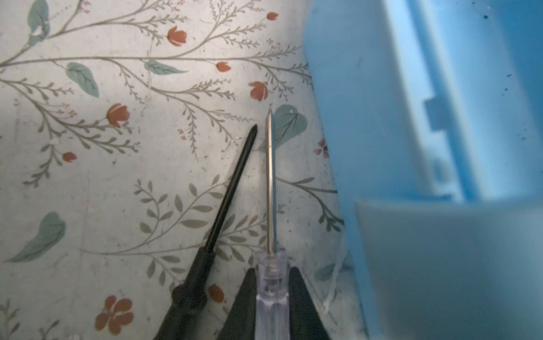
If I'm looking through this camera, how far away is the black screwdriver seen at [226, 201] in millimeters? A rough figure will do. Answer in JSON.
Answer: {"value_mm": 101}
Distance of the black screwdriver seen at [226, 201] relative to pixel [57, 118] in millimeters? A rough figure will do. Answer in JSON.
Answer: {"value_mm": 98}
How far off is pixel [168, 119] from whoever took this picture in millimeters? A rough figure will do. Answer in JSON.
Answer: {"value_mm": 106}
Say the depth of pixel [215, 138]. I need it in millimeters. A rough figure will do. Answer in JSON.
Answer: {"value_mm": 107}
